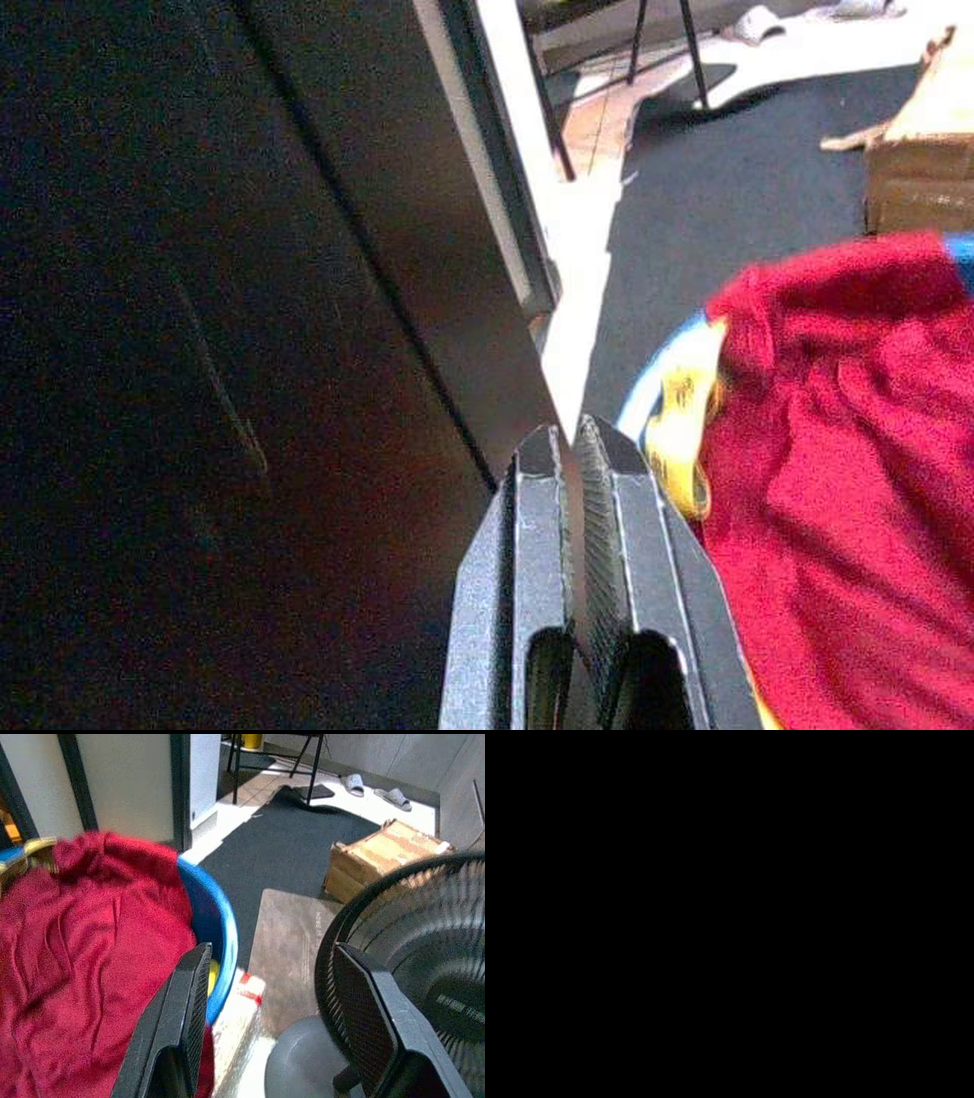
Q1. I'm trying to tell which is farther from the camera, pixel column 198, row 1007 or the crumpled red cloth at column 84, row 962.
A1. the crumpled red cloth at column 84, row 962

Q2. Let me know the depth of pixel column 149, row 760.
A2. approximately 98.2 centimeters

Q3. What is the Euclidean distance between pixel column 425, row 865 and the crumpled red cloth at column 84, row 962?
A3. approximately 34.7 centimeters

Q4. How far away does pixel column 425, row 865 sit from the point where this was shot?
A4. approximately 31.5 centimeters

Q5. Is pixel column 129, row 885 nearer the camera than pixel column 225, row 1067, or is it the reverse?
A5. pixel column 129, row 885

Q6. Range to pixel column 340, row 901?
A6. approximately 117.0 centimeters

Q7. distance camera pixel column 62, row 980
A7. approximately 26.4 centimeters

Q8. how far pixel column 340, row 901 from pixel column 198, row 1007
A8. approximately 115.0 centimeters

